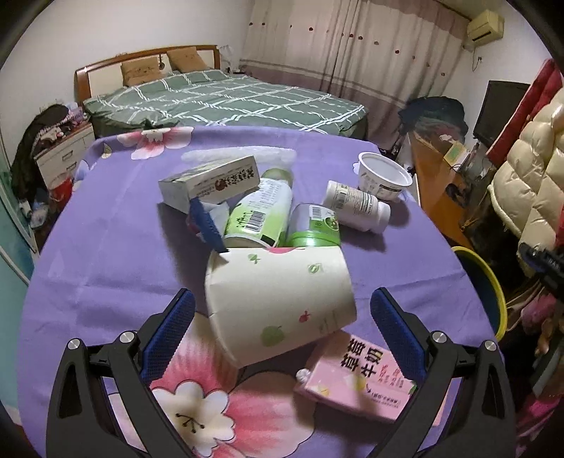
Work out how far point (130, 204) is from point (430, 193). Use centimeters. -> ~103.7 cm.
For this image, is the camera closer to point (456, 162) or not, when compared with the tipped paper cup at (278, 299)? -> No.
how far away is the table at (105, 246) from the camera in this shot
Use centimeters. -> ~18.7 cm.
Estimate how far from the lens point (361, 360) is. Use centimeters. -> ~12.0 cm.
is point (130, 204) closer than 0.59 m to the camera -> Yes.
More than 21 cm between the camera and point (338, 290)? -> No.
